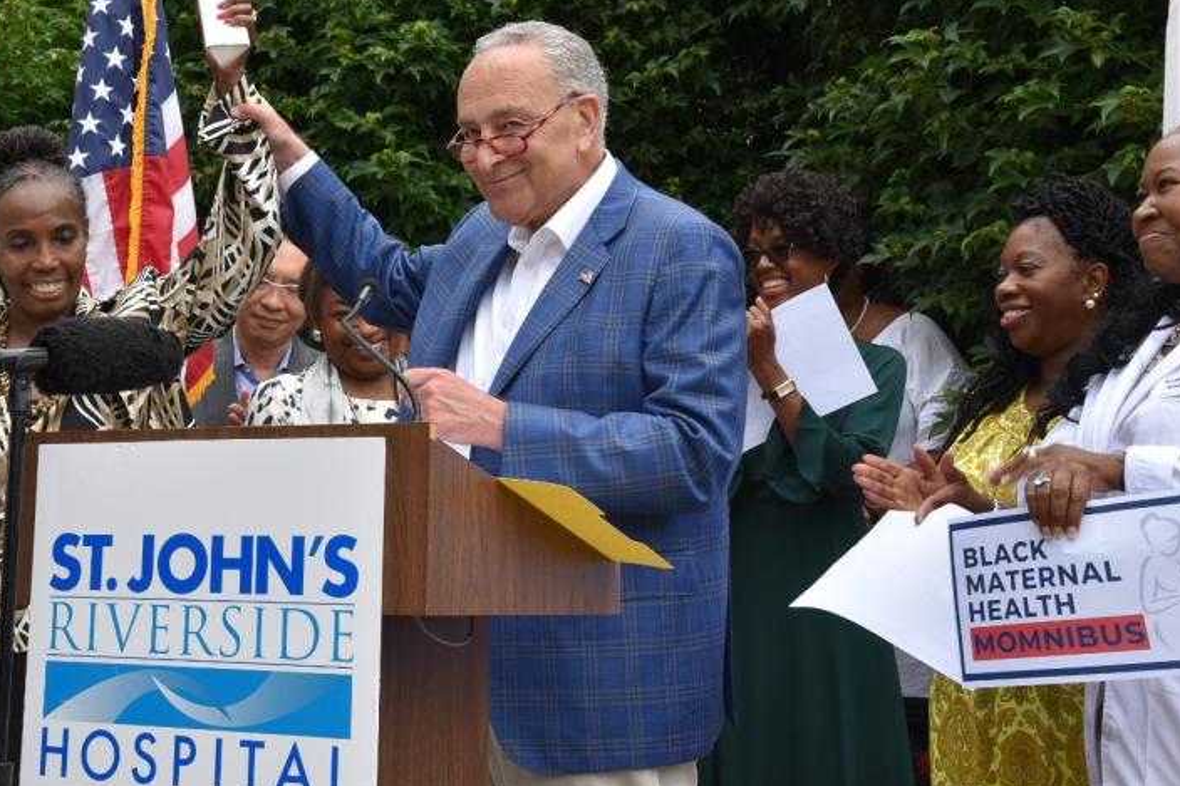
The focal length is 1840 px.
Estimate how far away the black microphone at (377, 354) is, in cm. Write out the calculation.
Edges: (358, 295), (416, 421)
Real span across the line of sight ~ 23.3 cm
Apparent span = sqrt((416 - 358)**2 + (421 - 295)**2) = 139 px
Depth = focal length * real span / apparent span = 1840 * 23.3 / 139 = 308.4 cm
